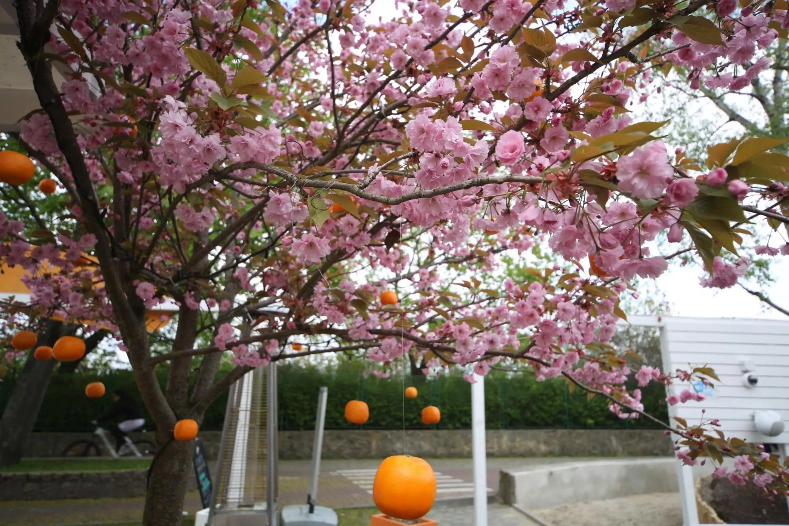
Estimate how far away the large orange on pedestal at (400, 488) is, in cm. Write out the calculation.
Opposite edges: (404, 454), (404, 522)
Actual span ≈ 21.4 cm
Span in pixels = 522 - 454 = 68 px
Focal length ≈ 520 px
Depth = focal length * actual span / span in pixels = 520 * 21.4 / 68 = 163.6 cm
